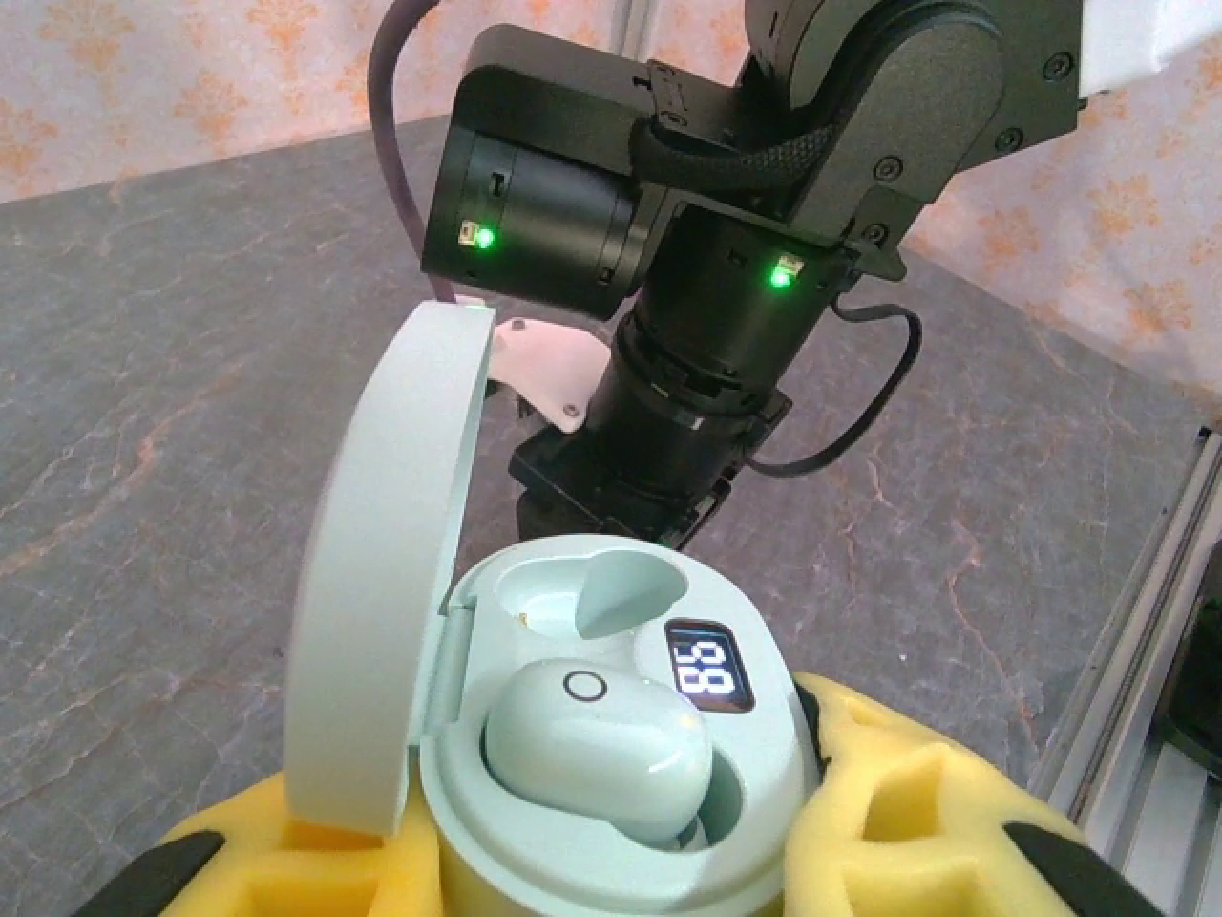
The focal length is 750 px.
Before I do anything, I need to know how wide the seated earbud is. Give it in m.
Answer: 0.014 m.
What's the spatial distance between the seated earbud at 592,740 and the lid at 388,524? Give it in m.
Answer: 0.027 m.
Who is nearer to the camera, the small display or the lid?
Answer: The lid.
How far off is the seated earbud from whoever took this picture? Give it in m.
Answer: 0.067 m.
